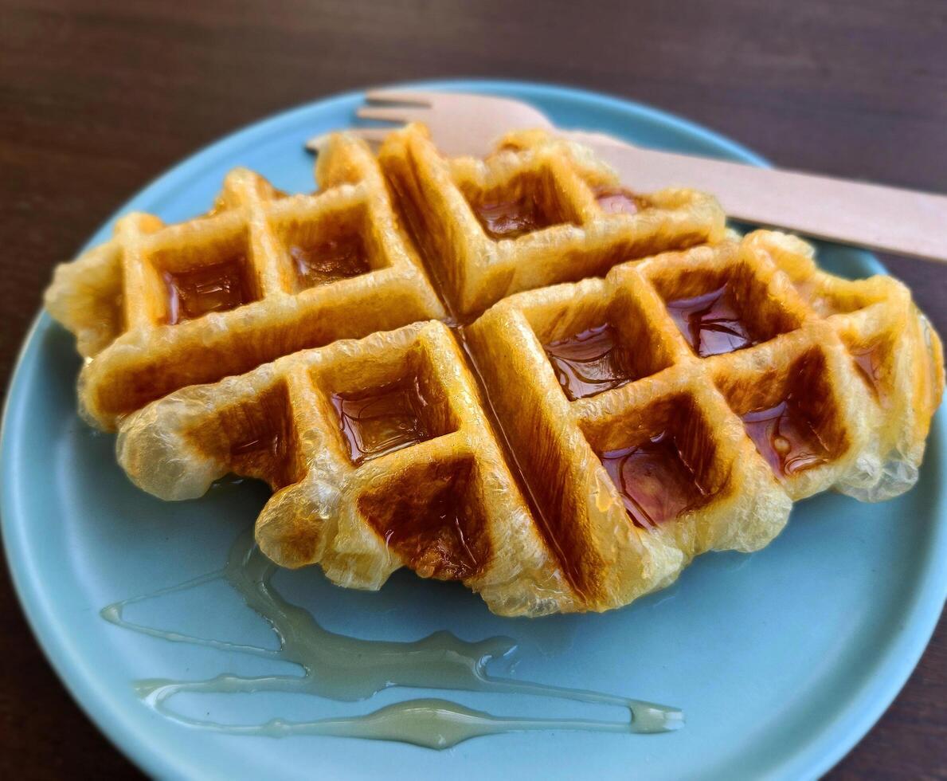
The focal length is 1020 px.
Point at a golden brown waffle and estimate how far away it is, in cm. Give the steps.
Pixel: (579, 425)
Endpoints: (135, 481), (942, 374)
Size in pixels = sqrt((942 - 135)^2 + (481 - 374)^2) = 814 px
Actual size: about 12.5 cm
Distance from the camera = focal length * actual size / size in pixels = 1020 * 12.5 / 814 = 15.7 cm
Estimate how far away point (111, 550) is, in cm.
15.9
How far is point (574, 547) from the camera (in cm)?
15.1
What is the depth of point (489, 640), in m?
0.155
